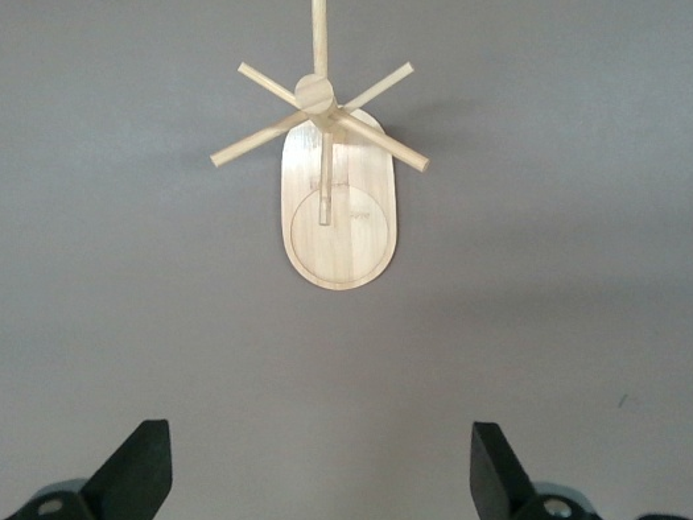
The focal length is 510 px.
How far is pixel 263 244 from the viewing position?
0.63m

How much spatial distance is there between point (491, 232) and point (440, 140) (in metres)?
0.13

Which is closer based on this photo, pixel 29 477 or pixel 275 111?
pixel 275 111

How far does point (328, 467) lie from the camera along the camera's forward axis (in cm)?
67.7

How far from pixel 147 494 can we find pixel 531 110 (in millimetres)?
586

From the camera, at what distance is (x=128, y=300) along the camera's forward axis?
646 mm

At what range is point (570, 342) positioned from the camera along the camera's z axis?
63.9 centimetres

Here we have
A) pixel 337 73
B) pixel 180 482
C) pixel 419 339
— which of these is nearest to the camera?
pixel 337 73

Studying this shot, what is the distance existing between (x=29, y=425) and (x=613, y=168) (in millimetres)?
813

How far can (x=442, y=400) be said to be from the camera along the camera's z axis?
65.7 centimetres

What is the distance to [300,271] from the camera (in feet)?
2.04

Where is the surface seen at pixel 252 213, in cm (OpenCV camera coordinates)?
(-11.4, -5.7, 62.5)

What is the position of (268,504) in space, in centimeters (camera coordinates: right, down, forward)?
(-10.5, 33.1, 68.9)

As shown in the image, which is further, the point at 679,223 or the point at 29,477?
the point at 29,477

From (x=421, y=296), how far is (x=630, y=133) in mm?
314

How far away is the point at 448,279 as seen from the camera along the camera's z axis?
0.63 meters

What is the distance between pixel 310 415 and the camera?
0.67 metres

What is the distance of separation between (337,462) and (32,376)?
1.357ft

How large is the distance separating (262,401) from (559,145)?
487mm

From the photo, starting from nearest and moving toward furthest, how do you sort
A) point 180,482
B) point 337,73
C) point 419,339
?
point 337,73, point 419,339, point 180,482

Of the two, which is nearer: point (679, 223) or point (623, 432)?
point (679, 223)

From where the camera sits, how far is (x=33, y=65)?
603 millimetres

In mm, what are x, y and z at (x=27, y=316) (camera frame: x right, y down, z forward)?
(-407, 72, 652)
